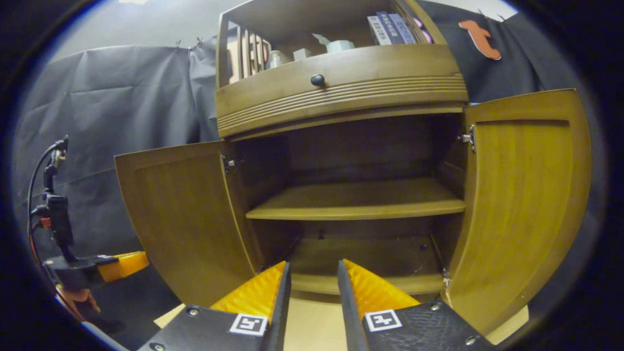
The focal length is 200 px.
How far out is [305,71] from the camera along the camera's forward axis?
317mm

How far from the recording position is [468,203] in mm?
273

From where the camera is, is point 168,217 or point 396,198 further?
point 396,198

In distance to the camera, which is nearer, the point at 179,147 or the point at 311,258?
the point at 179,147

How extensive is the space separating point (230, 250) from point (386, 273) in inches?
16.59

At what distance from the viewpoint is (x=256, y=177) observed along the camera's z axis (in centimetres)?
53.1

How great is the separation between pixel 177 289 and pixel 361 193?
50.9 centimetres

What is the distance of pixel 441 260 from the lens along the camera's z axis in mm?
406

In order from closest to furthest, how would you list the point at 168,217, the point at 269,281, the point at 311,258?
1. the point at 269,281
2. the point at 168,217
3. the point at 311,258

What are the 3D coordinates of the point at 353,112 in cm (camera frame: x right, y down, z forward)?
(6.8, -11.7, 30.9)

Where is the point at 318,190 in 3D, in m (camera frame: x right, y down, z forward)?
(0.019, 0.051, 0.595)

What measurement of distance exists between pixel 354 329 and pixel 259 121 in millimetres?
377

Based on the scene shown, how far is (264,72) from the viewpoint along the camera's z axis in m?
0.345

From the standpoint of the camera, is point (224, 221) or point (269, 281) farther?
point (224, 221)

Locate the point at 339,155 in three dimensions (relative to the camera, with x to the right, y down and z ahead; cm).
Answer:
(9.5, -7.5, 67.1)

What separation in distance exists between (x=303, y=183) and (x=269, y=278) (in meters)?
0.593

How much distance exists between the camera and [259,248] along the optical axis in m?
0.516

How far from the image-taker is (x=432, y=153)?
0.551 meters

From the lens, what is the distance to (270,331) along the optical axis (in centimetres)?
5.9

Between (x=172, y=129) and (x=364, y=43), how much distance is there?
873 millimetres

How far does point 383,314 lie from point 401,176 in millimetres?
606

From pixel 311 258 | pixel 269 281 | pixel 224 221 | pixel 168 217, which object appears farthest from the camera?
pixel 311 258

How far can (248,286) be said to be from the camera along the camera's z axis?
10.0cm
